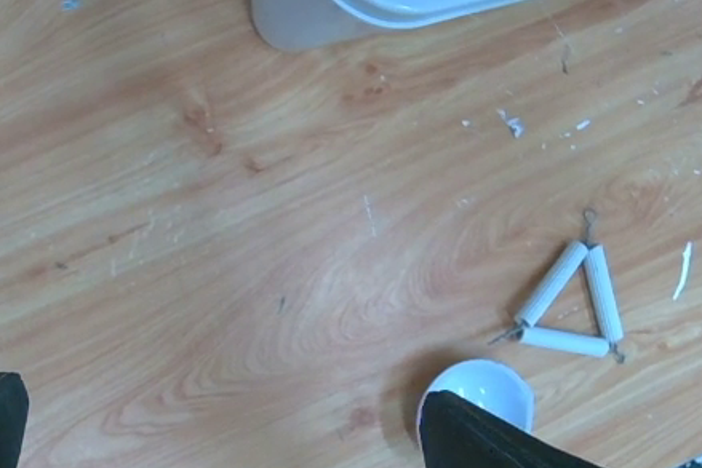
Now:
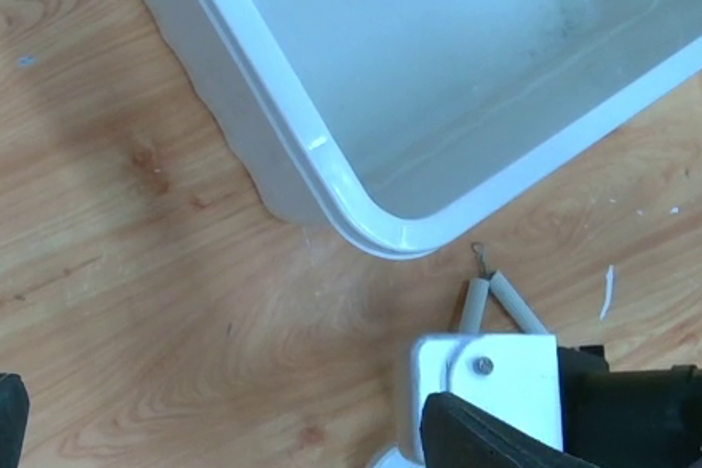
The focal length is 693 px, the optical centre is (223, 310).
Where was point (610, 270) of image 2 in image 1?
[687, 247]
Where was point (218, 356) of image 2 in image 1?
[269, 332]
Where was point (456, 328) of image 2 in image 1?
[522, 304]
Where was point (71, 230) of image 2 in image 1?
[117, 194]
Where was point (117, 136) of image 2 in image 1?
[168, 91]
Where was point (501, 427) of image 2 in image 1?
on the gripper
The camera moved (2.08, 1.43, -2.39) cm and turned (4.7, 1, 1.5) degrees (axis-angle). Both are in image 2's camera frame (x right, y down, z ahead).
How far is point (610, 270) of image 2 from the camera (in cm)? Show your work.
Same point in image 1: (687, 247)
Lens distortion: too large to triangulate
Depth by eye ~ 42.2 cm
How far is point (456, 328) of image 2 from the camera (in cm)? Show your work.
Same point in image 1: (522, 304)
Lens distortion: small
Corrected for the turn = (522, 304) rotated by (-4.7, -1, -1.5) degrees = (509, 353)
Disparity in x = 509 - 456 = 53 px
Pixels from centre = 509 - 223 = 286 px
Depth = (focal length * move right - pixels from centre * move ahead) / disparity = (693 * 2.08 - 286 * (-2.39)) / 53 = (1441.44 - (-683.54)) / 53 = 2124.98 / 53 = 40.1 cm
